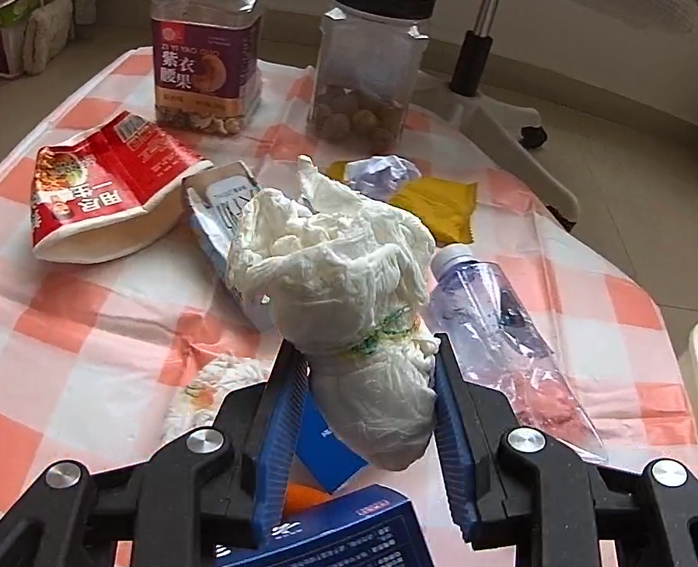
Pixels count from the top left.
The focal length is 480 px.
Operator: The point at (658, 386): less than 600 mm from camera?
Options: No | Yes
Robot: Yes
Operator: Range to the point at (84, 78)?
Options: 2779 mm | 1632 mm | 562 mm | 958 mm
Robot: 958 mm
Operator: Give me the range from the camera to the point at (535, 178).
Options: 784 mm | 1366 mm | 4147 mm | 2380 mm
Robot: 784 mm
